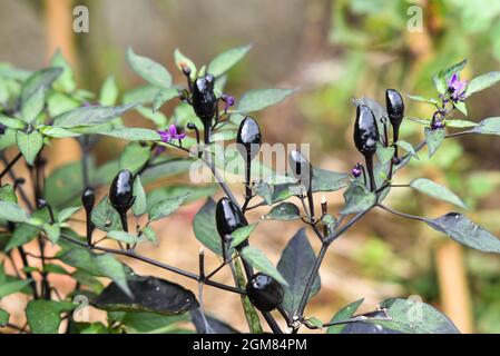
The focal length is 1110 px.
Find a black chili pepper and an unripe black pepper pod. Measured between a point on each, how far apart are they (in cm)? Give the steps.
Black chili pepper: at (366, 138), depth ≈ 53.7 cm
Unripe black pepper pod: at (394, 110), depth ≈ 54.4 cm
Difference across the image ≈ 2.0 cm
Depth difference = 54.4 − 53.7 = 0.7 cm
Straight-line distance = √(difference across the image² + depth difference²) = √(2.0² + 0.7²) = 2.1 cm
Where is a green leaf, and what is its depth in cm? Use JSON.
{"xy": [148, 297], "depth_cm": 56.1}
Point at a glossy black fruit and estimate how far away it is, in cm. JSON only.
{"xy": [205, 101], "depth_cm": 55.2}
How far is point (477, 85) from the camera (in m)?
0.565
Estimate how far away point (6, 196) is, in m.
0.559
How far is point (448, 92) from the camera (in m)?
0.566
